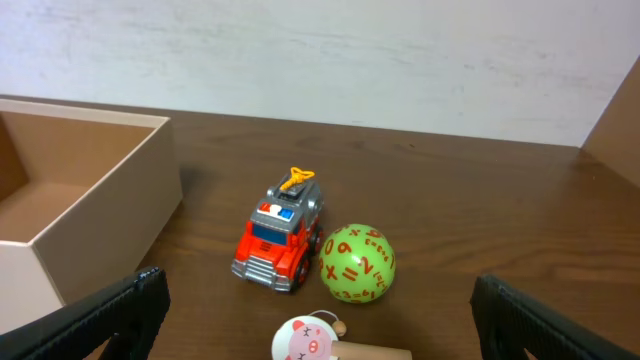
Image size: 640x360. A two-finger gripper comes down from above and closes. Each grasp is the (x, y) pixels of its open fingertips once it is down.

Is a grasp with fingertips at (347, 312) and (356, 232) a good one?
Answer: Yes

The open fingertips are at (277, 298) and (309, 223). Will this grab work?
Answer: No

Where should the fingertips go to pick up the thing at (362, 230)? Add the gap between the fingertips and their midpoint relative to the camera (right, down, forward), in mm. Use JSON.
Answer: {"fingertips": [[311, 279], [400, 261]], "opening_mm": 82, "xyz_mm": [34, 76, 269]}

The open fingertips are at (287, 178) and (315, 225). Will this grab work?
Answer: No

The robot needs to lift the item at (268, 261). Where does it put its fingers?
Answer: [[243, 204], [326, 241]]

